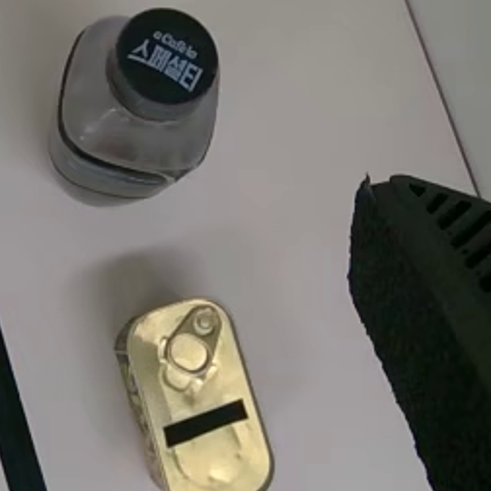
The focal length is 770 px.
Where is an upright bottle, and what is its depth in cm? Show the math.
Pixel: (135, 115)
Edges: (58, 90), (214, 112)
Apparent size = √((214 - 58)² + (112 - 90)²) = 158 px
True size ≈ 6.5 cm
Distance from the camera = focal length · true size / apparent size = 770 · 6.5 / 158 = 31.7 cm
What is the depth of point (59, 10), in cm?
44.9
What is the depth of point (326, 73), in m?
0.48
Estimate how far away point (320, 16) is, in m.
0.48
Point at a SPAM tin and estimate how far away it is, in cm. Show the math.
Pixel: (201, 415)
Edges: (138, 426), (250, 392)
Apparent size = √((250 - 138)² + (426 - 392)²) = 117 px
True size ≈ 5.7 cm
Distance from the camera = focal length · true size / apparent size = 770 · 5.7 / 117 = 37.5 cm
